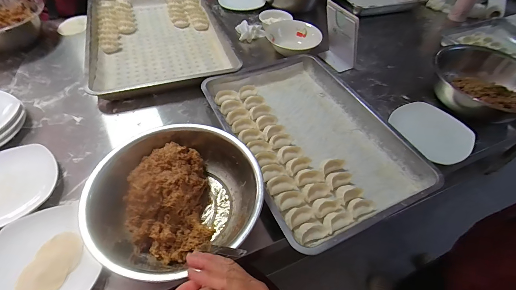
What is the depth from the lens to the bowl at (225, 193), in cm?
44.4
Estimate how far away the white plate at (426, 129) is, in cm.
59.8
